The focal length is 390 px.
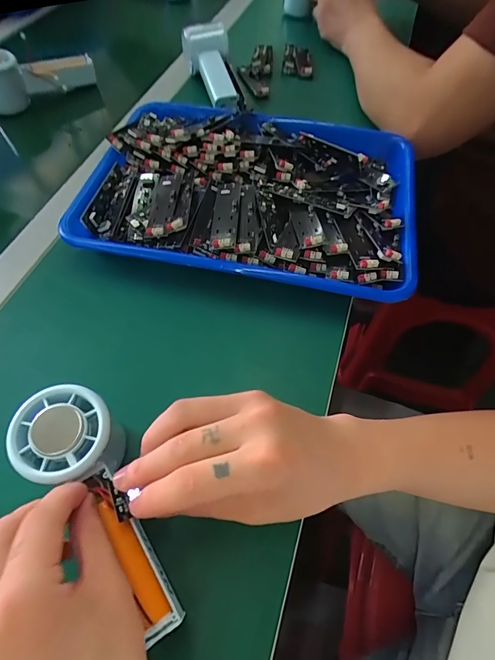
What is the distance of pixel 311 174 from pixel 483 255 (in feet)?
1.066

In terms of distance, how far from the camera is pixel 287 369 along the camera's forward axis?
395 mm

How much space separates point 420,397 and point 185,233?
833 mm

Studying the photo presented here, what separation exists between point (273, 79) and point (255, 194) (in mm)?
352

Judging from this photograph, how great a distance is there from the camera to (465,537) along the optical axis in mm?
399

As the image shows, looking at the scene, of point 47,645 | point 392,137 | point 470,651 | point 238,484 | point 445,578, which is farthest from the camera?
point 392,137

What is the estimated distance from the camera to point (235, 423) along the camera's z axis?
8.37 inches

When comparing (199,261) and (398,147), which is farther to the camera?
(398,147)

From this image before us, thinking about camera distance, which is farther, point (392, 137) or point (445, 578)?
point (392, 137)

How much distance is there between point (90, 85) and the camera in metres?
0.549

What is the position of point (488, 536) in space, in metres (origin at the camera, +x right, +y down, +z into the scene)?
(0.233, 0.200, 0.376)

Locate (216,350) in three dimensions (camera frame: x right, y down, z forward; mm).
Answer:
(-32, 21, 400)

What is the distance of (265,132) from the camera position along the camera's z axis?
1.482 feet

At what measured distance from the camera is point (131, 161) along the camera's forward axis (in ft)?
1.411

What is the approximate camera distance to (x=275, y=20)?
769mm

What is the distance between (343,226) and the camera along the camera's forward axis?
0.369 metres

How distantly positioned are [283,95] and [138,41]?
2.119 feet

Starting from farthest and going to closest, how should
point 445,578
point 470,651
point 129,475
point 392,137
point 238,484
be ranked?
point 392,137 → point 445,578 → point 470,651 → point 129,475 → point 238,484

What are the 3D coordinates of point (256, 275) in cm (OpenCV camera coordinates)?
(0.8, -4.7, 33.8)

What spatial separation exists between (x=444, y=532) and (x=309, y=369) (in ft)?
0.734

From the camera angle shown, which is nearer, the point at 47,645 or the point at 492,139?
the point at 47,645

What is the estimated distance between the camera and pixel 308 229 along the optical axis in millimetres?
364

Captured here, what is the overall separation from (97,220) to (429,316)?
2.200ft
